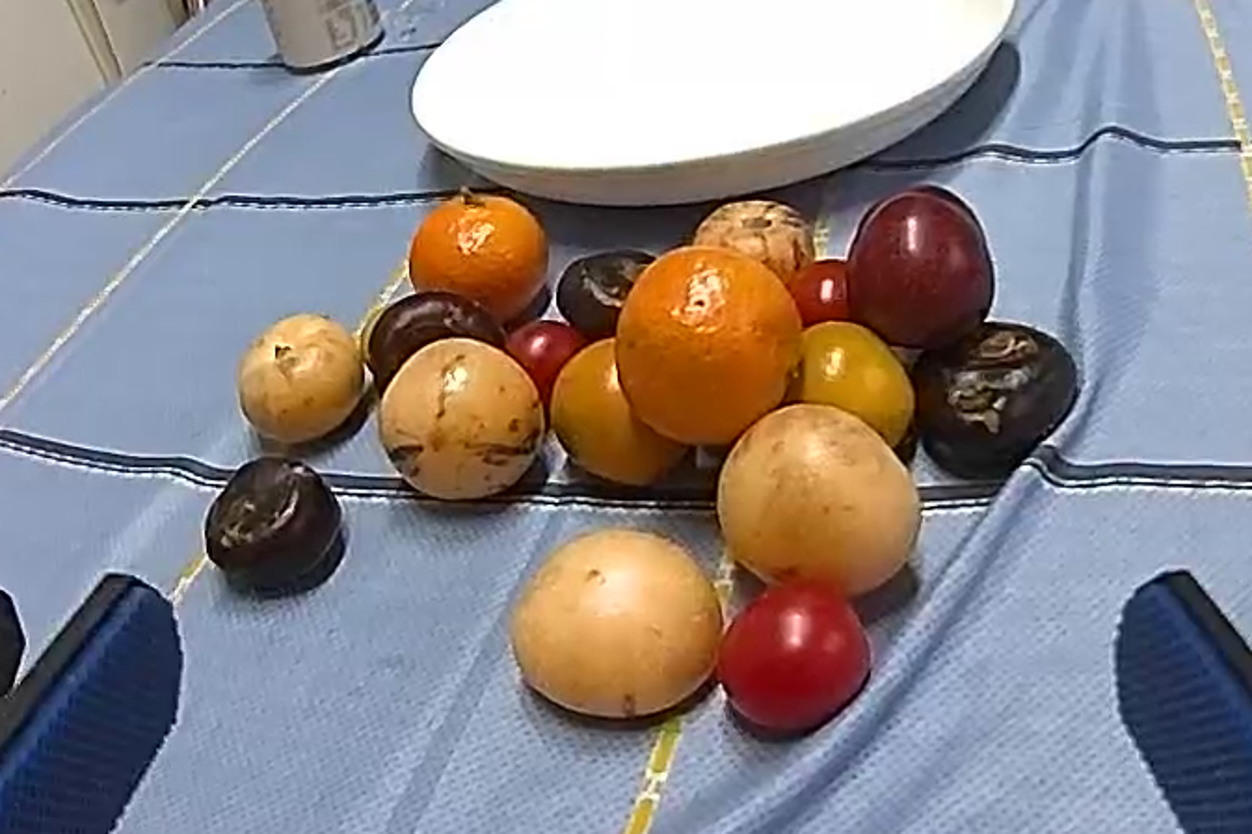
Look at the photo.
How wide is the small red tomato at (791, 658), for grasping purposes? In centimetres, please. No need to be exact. 3 cm
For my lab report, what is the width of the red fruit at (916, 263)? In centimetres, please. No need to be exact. 4 cm
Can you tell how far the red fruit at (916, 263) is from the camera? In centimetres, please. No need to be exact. 29 cm
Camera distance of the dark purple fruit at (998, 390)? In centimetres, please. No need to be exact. 28 cm
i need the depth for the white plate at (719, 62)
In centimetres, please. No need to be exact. 51 cm
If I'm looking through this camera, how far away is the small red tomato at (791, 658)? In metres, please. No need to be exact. 0.22 m
